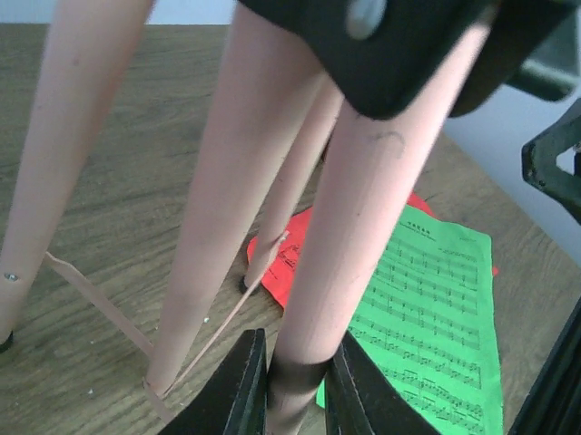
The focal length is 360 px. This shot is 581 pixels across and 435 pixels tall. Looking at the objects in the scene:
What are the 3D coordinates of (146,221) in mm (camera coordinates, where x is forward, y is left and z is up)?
(345, 144, -1)

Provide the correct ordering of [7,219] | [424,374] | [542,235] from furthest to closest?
[542,235]
[424,374]
[7,219]

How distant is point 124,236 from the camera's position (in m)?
0.33

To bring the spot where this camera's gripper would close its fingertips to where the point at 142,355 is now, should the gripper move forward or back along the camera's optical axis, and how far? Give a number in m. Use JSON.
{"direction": "forward", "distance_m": 0.182}

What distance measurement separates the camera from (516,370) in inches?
16.12

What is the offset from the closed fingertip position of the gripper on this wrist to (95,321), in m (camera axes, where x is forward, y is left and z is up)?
(0.183, 0.157, -0.045)

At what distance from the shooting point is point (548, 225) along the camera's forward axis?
2.113 feet

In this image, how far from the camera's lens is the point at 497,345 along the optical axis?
0.41 m

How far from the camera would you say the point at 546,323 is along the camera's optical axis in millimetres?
477

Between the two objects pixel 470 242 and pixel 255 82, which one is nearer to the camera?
pixel 255 82

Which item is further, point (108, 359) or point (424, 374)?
point (424, 374)

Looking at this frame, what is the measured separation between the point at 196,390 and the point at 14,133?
0.30m

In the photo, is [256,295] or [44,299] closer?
[44,299]

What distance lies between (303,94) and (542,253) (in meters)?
0.65

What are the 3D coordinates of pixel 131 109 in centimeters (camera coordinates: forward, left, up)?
(42.3, 19.5, 13.4)

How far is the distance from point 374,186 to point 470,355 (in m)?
0.42

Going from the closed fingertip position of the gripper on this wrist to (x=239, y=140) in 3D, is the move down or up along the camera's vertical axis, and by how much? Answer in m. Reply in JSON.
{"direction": "up", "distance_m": 0.050}

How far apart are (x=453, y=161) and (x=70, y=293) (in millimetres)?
606

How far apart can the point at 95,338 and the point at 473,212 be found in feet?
1.76

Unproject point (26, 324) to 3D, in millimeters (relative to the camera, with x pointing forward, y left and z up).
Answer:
(260, 198, -77)

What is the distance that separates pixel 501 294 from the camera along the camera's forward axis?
0.48 meters

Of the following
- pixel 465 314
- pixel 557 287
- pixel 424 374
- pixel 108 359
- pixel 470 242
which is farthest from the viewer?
pixel 557 287

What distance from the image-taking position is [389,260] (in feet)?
1.42

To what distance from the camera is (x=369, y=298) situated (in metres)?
0.39

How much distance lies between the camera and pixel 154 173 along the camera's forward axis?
1.252 ft

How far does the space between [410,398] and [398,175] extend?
0.35 meters

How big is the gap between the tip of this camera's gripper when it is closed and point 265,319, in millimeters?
245
